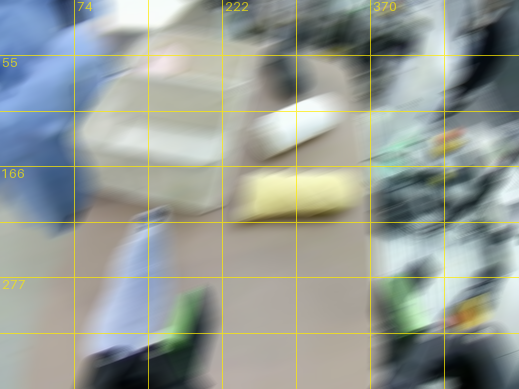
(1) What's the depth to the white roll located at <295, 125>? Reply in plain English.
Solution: Looks like 69.3 cm.
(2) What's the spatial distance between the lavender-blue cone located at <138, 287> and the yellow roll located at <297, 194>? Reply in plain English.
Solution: They're about 32.0 cm apart.
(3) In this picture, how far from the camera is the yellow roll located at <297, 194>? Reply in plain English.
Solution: Maybe 57.8 cm.
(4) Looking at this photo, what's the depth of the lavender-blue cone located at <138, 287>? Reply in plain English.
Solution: That's 40.6 cm.
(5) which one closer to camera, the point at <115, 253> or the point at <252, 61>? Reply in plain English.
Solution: the point at <115, 253>
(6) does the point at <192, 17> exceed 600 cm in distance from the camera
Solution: no
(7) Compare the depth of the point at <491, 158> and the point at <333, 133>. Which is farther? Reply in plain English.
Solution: Probably the point at <491, 158>.
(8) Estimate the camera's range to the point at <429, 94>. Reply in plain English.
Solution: The camera is 86.5 cm from the point at <429, 94>.
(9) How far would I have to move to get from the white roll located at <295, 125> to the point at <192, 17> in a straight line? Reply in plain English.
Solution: 321.8 cm or so.
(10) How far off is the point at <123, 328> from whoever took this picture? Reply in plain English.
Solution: That's 39.7 cm.
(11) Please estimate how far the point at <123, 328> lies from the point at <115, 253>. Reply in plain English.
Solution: Estimated: 16.5 cm.
